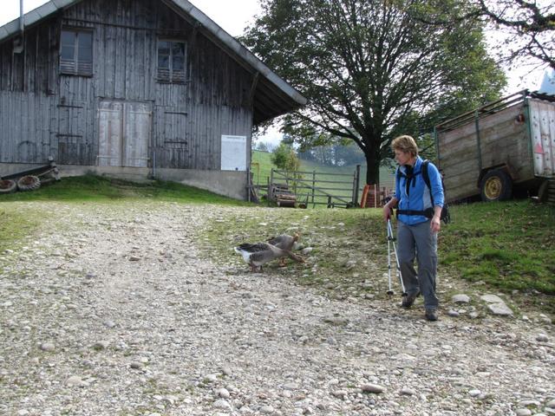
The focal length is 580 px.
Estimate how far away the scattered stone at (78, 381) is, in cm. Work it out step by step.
Edges: (67, 381), (88, 383)
Real size ~ 16.5 cm
Apparent size = sqrt((88 - 67)**2 + (383 - 381)**2) = 21 px
Distance = focal length * real size / apparent size = 580 * 16.5 / 21 = 455.7 cm
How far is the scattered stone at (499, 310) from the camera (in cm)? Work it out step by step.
Edges: (487, 309), (510, 309)
Real size ~ 26.1 cm
Apparent size = 510 - 487 = 23 px
Distance = focal length * real size / apparent size = 580 * 26.1 / 23 = 658.2 cm
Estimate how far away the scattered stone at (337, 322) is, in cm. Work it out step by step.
Edges: (323, 321), (348, 321)
Real size ~ 27.3 cm
Apparent size = 348 - 323 = 25 px
Distance = focal length * real size / apparent size = 580 * 27.3 / 25 = 633.4 cm
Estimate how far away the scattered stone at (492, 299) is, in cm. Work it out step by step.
Edges: (480, 298), (501, 299)
Real size ~ 25.4 cm
Apparent size = sqrt((501 - 480)**2 + (299 - 298)**2) = 21 px
Distance = focal length * real size / apparent size = 580 * 25.4 / 21 = 701.5 cm
